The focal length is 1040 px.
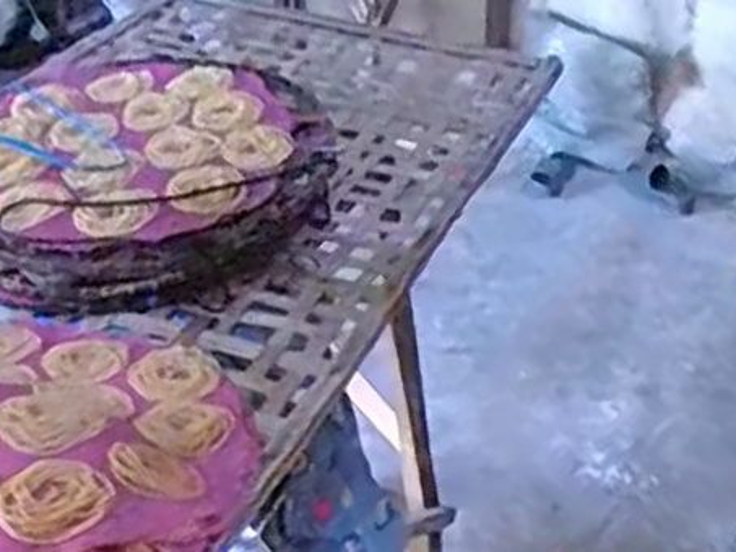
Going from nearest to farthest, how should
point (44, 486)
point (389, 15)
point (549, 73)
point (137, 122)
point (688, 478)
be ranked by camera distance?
point (44, 486) → point (137, 122) → point (549, 73) → point (688, 478) → point (389, 15)

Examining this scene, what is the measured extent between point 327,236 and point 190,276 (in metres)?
0.161

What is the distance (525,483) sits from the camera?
2.055m

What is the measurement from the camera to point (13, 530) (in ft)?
2.045

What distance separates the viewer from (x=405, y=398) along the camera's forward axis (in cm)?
159.0

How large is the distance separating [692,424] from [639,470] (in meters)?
0.193

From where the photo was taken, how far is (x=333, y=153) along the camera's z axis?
3.631 ft

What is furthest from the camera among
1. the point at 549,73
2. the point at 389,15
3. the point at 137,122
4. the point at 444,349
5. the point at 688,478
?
the point at 389,15

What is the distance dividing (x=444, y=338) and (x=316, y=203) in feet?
5.210

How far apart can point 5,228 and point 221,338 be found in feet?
0.789

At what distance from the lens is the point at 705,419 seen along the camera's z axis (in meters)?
2.205

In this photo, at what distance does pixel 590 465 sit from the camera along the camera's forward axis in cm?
210.9

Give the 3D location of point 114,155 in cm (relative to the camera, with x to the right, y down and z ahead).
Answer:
(-25.3, -12.1, 103.5)

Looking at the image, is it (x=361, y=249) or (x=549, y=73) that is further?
(x=549, y=73)

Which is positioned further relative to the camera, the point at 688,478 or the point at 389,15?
the point at 389,15

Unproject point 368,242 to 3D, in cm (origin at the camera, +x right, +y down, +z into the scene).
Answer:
(0.0, -3.4, 107.3)

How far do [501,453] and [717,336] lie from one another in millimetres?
738

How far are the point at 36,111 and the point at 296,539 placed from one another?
538 mm

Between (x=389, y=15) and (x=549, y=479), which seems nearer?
(x=549, y=479)

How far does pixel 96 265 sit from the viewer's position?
92.1cm

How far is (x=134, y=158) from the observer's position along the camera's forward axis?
104.3cm

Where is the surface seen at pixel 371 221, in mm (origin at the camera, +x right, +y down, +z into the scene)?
(3, -57, 1094)

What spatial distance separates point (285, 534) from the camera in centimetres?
105.4
